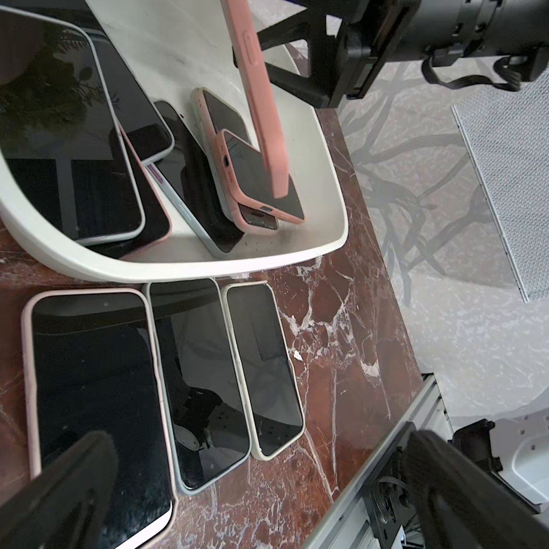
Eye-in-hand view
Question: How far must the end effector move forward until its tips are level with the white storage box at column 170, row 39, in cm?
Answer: about 34.4 cm

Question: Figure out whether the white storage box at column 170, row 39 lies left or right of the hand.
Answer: left

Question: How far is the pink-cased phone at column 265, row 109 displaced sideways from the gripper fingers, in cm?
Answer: 0.3 cm right

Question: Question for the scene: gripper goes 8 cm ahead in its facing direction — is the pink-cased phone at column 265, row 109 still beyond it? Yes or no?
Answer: yes

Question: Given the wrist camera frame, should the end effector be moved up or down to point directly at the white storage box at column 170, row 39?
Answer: up

